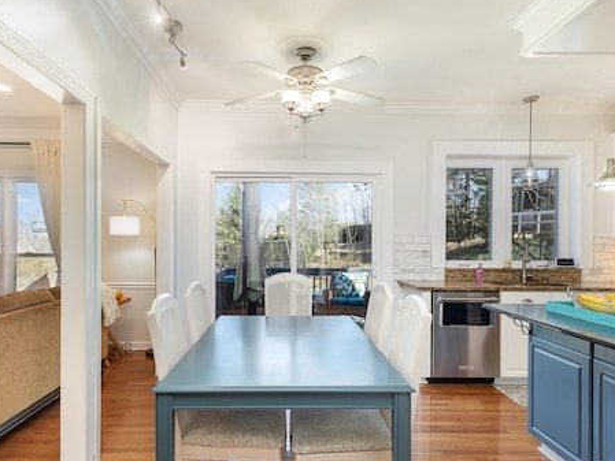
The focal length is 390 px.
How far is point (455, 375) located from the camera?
3.56 m

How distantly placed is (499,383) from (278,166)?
2.89 metres

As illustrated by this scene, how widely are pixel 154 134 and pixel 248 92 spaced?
3.25 feet

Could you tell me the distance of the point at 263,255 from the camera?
4028 millimetres

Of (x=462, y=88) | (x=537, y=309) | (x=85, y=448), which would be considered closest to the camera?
(x=85, y=448)

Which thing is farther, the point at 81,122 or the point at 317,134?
the point at 317,134

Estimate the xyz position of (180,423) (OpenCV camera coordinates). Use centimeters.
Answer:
(-52, 79, 154)

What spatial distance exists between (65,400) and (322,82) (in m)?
2.26

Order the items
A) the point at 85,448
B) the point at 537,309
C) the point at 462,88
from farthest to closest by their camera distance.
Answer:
the point at 462,88
the point at 537,309
the point at 85,448

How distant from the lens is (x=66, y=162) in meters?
2.02

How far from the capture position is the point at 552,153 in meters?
4.11

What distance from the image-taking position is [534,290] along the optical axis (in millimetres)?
3506

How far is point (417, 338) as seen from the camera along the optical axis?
1588 millimetres

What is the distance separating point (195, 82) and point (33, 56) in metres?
1.89

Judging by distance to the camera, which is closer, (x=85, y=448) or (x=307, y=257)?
(x=85, y=448)

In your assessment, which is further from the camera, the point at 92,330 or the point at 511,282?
the point at 511,282

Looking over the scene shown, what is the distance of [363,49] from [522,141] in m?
2.14

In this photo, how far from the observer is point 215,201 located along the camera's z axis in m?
3.99

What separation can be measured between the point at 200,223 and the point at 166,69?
1.43m

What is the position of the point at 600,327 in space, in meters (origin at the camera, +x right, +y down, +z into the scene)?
(1.29, 0.43, 1.79)

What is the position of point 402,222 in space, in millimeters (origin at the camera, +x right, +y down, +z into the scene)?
(939, -75, 4041)

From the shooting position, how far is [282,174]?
4.01 m

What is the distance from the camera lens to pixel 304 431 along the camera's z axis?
5.19ft
